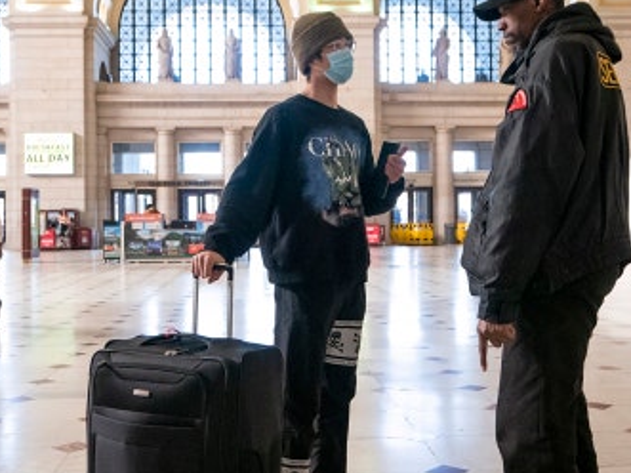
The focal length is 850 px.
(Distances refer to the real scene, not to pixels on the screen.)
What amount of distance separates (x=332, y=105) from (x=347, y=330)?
0.83 meters

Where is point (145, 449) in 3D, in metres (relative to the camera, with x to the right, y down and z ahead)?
(-0.44, 0.55, 2.20)

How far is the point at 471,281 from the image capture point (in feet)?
7.95

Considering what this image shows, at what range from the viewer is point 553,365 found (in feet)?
7.55

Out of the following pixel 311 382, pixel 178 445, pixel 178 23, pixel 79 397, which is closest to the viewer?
pixel 178 445

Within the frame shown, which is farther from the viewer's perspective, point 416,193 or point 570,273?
point 416,193

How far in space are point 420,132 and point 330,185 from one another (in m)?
32.8

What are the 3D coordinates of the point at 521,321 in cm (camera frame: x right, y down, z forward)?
(56, 23, 234)

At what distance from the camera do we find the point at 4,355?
23.7 ft

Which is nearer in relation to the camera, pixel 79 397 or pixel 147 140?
pixel 79 397

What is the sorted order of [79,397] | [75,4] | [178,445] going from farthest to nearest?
[75,4] → [79,397] → [178,445]

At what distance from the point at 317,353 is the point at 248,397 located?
0.67 metres

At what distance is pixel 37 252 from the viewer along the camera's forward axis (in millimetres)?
27849

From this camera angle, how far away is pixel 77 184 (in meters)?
31.7

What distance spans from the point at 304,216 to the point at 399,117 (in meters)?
31.9

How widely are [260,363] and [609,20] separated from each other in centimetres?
3366

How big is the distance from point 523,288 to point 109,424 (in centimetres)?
115

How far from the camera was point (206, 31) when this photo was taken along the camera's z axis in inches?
1555

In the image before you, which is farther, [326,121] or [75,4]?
[75,4]

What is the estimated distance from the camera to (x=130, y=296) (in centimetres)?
1271

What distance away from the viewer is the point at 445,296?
12441mm

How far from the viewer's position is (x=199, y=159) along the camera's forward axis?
3476 cm

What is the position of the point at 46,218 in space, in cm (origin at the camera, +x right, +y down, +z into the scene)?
(-989, -66, 3104)
